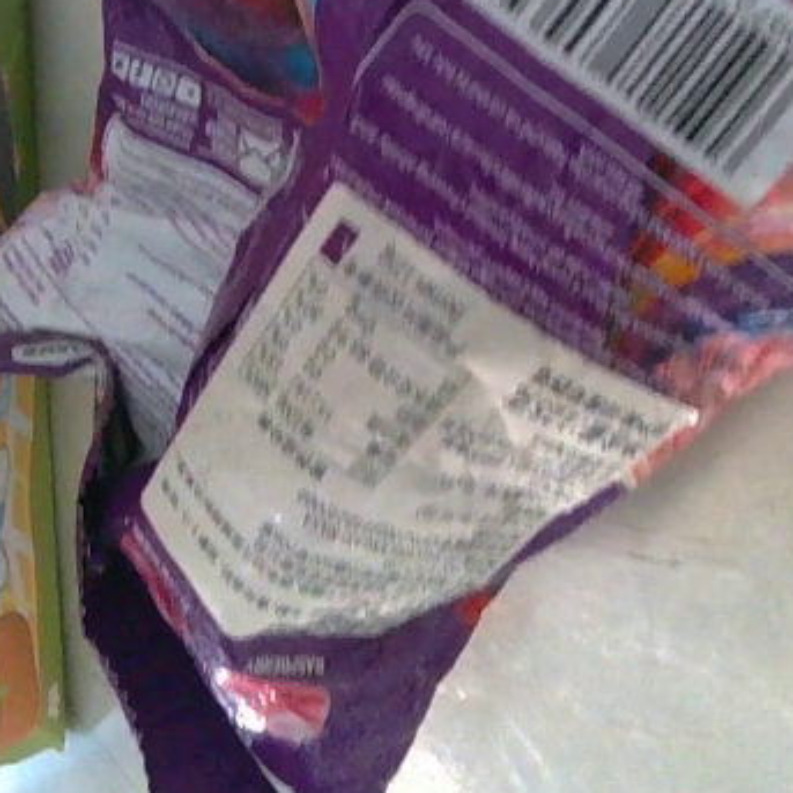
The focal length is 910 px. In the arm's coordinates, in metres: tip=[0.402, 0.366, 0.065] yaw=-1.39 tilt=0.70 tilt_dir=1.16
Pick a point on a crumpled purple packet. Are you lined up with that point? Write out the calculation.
Crumpled purple packet: at (461, 336)
Going straight down, the gripper lands at: (510, 550)
Gap right in the picture ~ 0.004 m
Gap up in the picture ~ 0.029 m
Picture right, in the arm's axes = (cos(yaw), sin(yaw)) = (cos(-1.39), sin(-1.39)) = (0.180, -0.984)
Picture up, in the arm's axes = (-sin(yaw), cos(yaw)) = (0.984, 0.180)
Move = gap right * picture right + gap up * picture up = 0.004 * (0.180, -0.984) + 0.029 * (0.984, 0.180) = (0.029, 0.001) m
New position = tip + move = (0.402, 0.366) + (0.029, 0.001) = (0.431, 0.367) m
Distance to move = sqrt(0.029**2 + 0.001**2) = 0.029 m
Lined up (within 0.02 m)? 0.029 >= 0.02, so no
